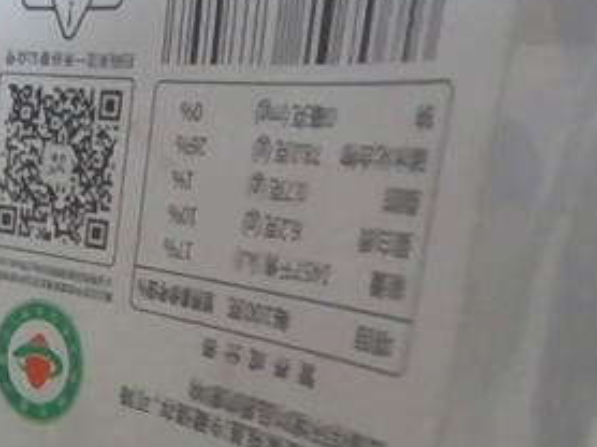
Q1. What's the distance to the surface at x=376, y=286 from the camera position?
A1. The depth is 6.8 cm.

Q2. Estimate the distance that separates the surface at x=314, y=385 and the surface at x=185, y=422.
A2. About 1.3 cm.

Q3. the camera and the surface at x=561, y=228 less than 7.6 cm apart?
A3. no

